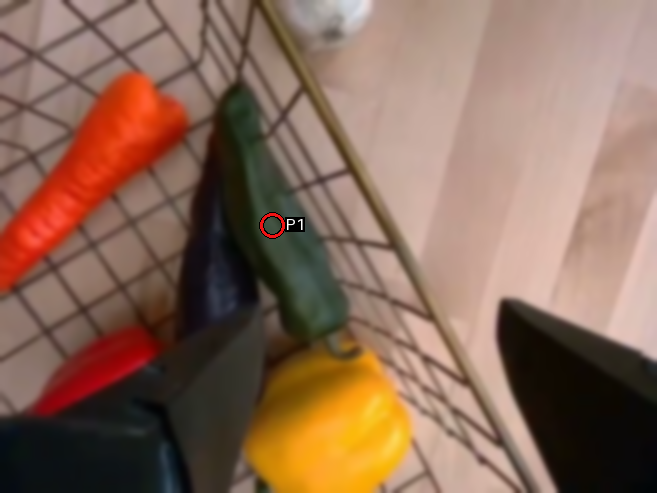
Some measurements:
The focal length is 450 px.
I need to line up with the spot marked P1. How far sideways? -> 0.040 metres to the left.
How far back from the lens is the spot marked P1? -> 0.200 metres.
